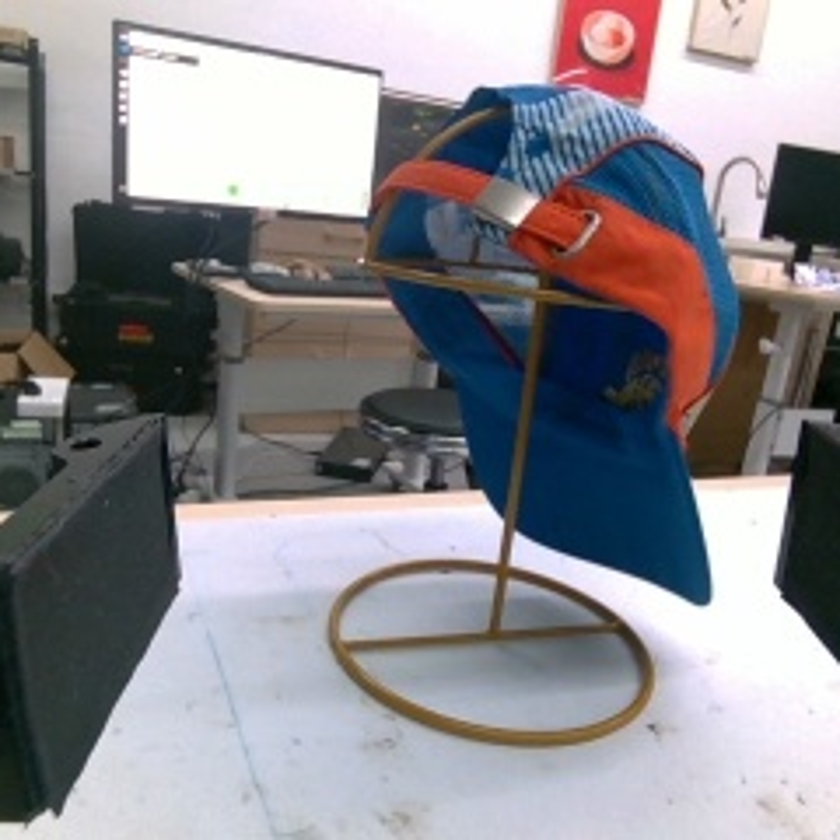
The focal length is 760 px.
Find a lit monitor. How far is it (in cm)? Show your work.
Pixel: (246, 124)
Opposite edges: (116, 109), (377, 134)
Apparent span = √((377 − 116)² + (134 − 109)²) = 262 px
True span ≈ 58.8 cm
Depth = focal length × true span / apparent span = 760 × 58.8 / 262 = 170.6 cm
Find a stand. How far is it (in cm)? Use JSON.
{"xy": [495, 635], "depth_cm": 37.0}
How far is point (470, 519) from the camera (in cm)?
51.7
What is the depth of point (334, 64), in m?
1.732
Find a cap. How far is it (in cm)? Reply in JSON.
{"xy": [572, 334], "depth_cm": 38.0}
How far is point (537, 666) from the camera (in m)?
0.352
